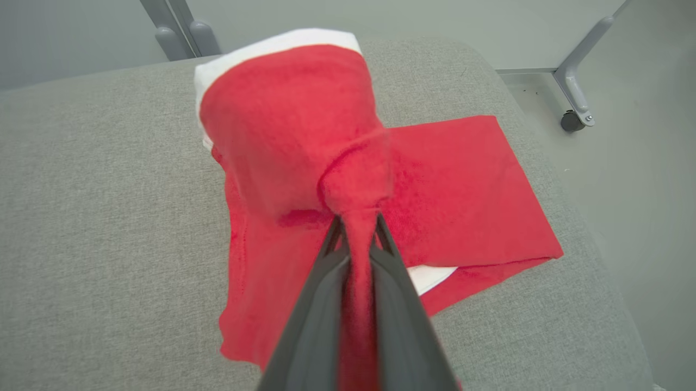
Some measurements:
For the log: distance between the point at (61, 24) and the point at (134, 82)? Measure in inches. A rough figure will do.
14in.

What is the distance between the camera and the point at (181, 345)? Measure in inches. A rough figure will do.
7in.

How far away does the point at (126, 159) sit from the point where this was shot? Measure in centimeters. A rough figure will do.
24cm.

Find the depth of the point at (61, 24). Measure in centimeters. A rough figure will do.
44cm.

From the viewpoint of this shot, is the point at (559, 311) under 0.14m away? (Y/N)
N.

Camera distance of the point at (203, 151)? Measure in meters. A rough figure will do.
0.25m.

